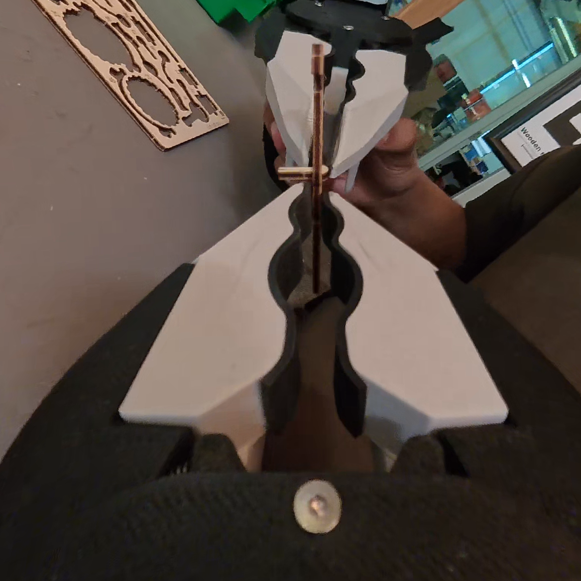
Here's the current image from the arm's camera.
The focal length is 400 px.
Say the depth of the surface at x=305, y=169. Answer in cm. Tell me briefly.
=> About 13.1 cm from the camera.
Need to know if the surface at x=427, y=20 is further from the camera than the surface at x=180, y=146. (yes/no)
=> Yes
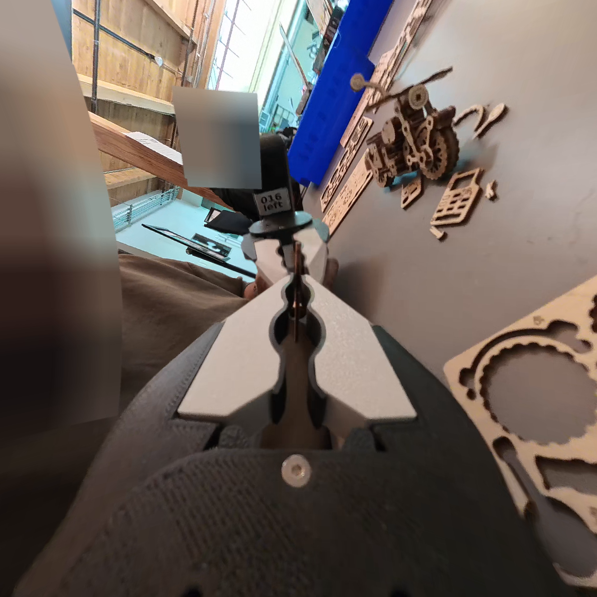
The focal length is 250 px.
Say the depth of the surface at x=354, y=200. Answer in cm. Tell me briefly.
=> About 34.1 cm from the camera.
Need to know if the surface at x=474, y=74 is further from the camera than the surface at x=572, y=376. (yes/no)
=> Yes
